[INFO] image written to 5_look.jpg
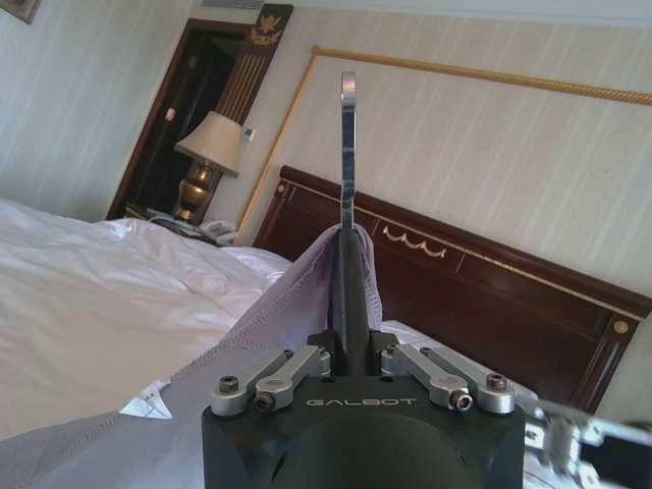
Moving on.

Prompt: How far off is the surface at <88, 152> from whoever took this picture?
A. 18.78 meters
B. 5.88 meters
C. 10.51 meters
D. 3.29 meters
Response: D

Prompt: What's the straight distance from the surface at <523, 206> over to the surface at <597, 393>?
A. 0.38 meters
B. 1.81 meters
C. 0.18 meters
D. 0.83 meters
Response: D

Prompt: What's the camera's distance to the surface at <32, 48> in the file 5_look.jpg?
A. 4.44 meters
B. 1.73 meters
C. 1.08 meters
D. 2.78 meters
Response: D

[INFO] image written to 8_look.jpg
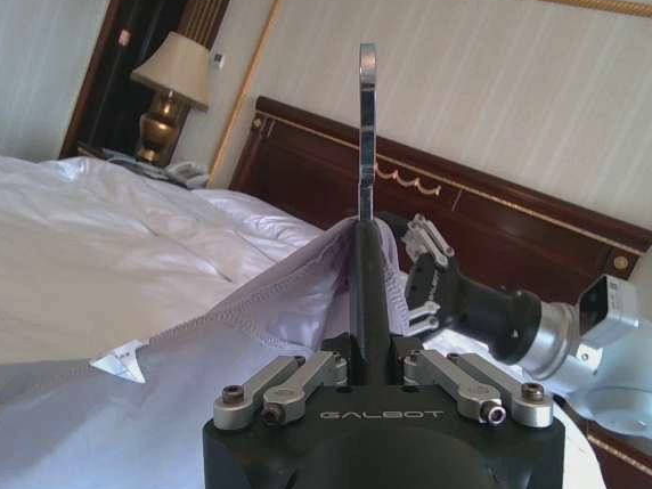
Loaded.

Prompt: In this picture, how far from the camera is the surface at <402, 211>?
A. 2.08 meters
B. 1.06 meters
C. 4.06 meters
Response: A

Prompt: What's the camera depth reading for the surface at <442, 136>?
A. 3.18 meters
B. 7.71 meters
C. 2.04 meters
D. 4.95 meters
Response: C

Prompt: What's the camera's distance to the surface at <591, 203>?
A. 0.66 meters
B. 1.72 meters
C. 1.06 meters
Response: B

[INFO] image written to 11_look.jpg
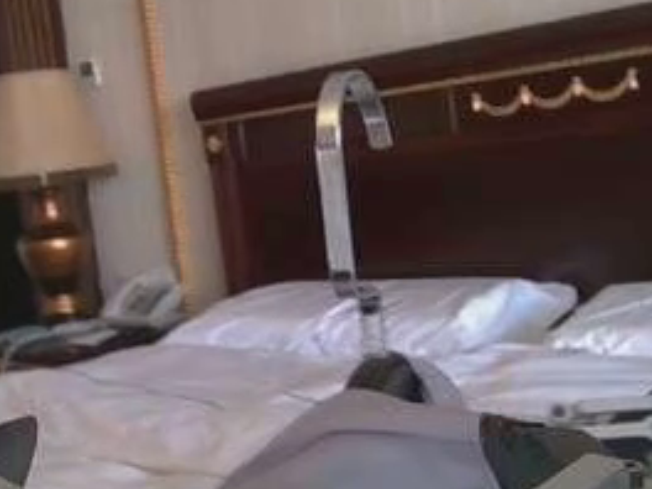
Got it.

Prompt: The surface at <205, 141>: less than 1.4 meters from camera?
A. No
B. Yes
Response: A

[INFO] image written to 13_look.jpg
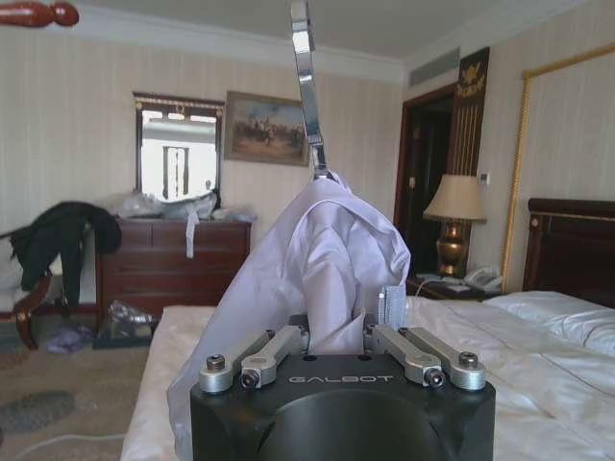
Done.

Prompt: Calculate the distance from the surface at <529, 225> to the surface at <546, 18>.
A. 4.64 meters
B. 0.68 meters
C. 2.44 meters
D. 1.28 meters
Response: D

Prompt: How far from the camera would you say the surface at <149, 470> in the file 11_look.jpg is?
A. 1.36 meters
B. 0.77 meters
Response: A

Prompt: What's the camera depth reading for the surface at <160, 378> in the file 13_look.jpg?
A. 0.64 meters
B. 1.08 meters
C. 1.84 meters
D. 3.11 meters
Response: B

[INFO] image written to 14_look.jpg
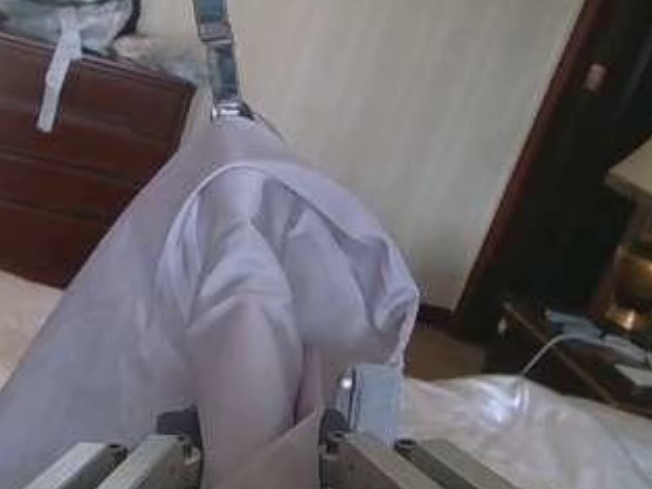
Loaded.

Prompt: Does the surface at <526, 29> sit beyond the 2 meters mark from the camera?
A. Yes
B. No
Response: A

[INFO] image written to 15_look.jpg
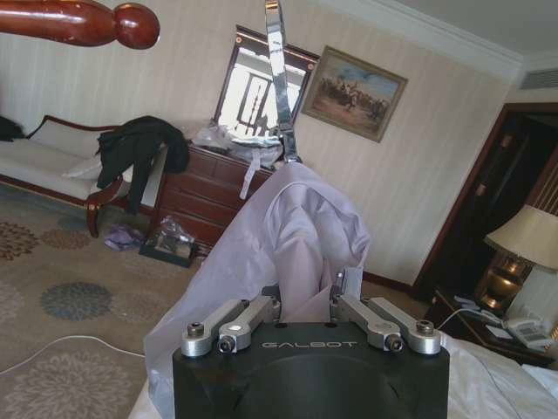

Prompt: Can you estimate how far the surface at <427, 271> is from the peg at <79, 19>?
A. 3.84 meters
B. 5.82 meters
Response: A

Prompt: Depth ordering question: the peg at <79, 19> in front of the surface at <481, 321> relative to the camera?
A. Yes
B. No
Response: A

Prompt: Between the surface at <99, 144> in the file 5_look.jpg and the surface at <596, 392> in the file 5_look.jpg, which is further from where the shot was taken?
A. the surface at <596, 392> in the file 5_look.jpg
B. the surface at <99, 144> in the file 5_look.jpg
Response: B

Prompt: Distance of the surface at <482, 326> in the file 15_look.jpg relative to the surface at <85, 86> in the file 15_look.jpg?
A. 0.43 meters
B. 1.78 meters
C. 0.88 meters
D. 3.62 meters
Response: D

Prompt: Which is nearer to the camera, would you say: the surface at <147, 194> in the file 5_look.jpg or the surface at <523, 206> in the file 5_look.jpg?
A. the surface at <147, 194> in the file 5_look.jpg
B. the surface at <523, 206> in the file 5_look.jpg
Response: B

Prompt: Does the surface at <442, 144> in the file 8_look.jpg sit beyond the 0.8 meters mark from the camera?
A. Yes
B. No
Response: A

